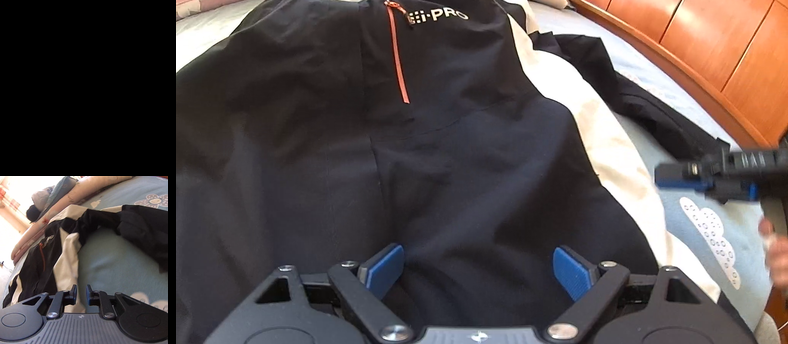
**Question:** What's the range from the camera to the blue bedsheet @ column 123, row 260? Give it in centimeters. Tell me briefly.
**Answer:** Looks like 18 centimetres.

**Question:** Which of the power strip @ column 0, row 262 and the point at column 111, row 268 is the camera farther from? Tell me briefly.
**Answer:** the power strip @ column 0, row 262

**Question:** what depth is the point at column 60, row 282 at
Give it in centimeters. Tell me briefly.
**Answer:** 21 centimetres or so.

